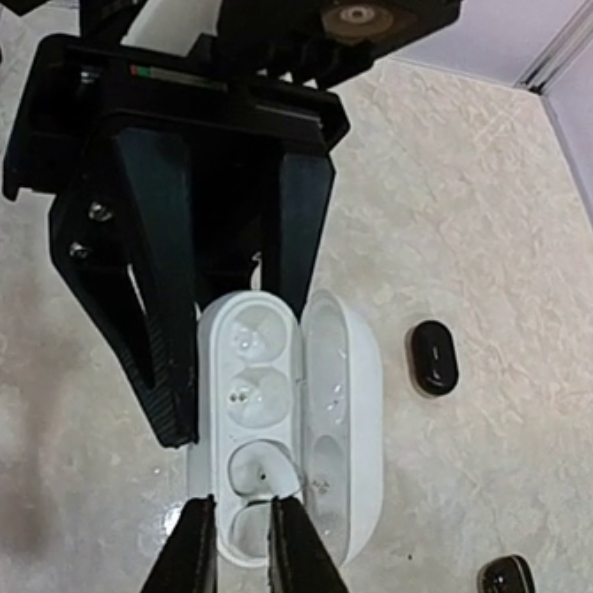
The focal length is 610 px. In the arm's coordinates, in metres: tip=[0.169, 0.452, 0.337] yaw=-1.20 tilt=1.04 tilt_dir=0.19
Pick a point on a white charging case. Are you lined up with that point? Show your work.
White charging case: pixel (289, 425)
Where the gripper would land if lowered vertically: (107, 549)
Offset right in the image ≈ 0.020 m
Offset up in the image ≈ 0.024 m
Image right, in the arm's axes = (cos(yaw), sin(yaw)) = (cos(-1.20), sin(-1.20)) = (0.362, -0.932)
Image up, in the arm's axes = (-sin(yaw), cos(yaw)) = (0.932, 0.362)
Move = offset right × image right + offset up × image up = 0.020 × (0.362, -0.932) + 0.024 × (0.932, 0.362) = (0.030, -0.010) m
Target = tip + move = (0.169, 0.452) + (0.030, -0.010) = (0.199, 0.442) m
Distance to move = √(0.030² + (-0.010)²) = 0.032 m
Lined up (within 0.02 m)? 0.032 ≥ 0.02, so no
